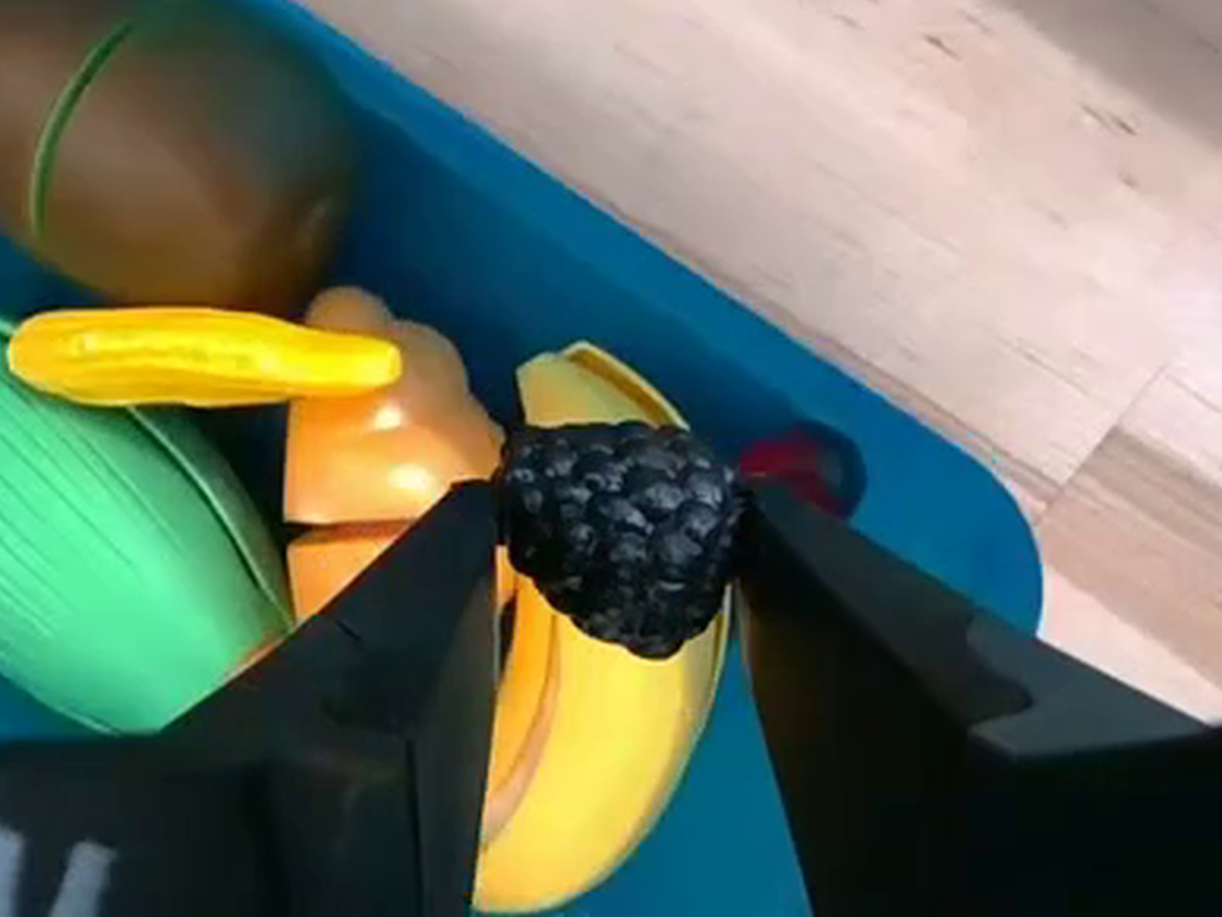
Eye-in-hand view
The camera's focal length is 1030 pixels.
the yellow banana located at x=146, y=354 grasp width: 1.4 cm.
front-most of the blackberry located at x=622, y=496, the yellow banana located at x=146, y=354: The blackberry.
the yellow banana located at x=146, y=354 real-world length: 6.1 cm.
